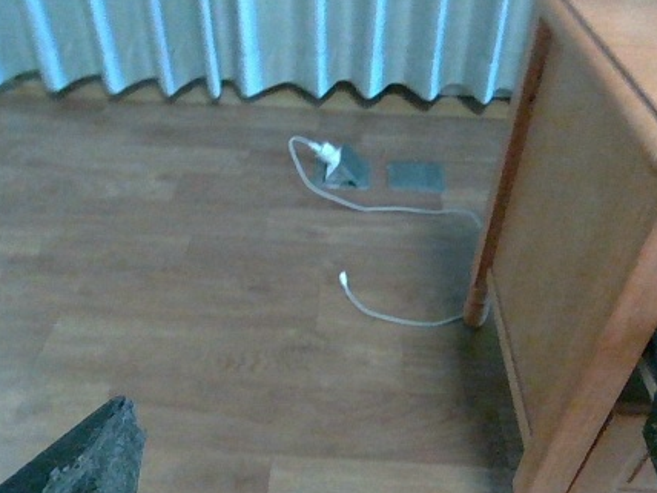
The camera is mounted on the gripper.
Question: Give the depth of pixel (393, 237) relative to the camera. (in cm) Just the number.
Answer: 117.1

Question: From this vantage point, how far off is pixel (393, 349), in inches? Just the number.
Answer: 36.7

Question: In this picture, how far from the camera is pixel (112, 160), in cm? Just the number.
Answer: 137.0

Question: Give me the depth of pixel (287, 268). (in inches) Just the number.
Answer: 42.7

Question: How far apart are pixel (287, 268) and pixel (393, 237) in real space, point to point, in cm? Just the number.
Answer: 22.1

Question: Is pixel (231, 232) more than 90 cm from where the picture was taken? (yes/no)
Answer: yes

